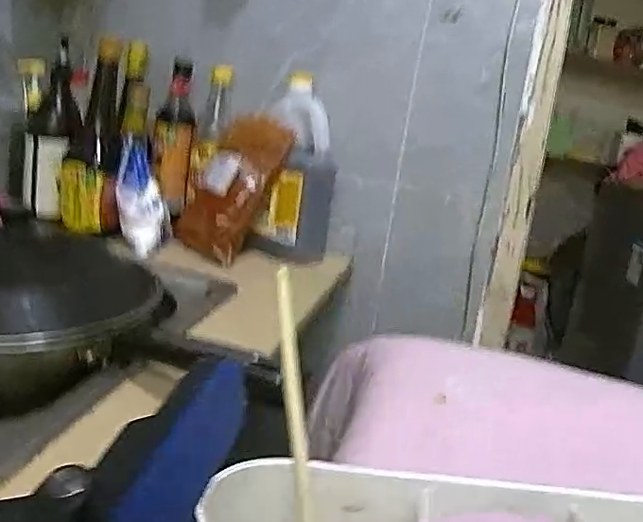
Let me know the depth of pixel column 586, row 507.
[a] 7.3 inches [b] 13.9 inches
[a] 7.3 inches

Distance, pixel column 553, row 86 to the pink cloth at column 519, row 421?
[a] 13.4 inches [b] 21.4 inches [c] 34.3 inches
[b] 21.4 inches

How far does the camera sit from the pink cloth at column 519, row 421?
[a] 17.3 inches [b] 8.1 inches [c] 37.0 inches [d] 3.8 inches
[a] 17.3 inches

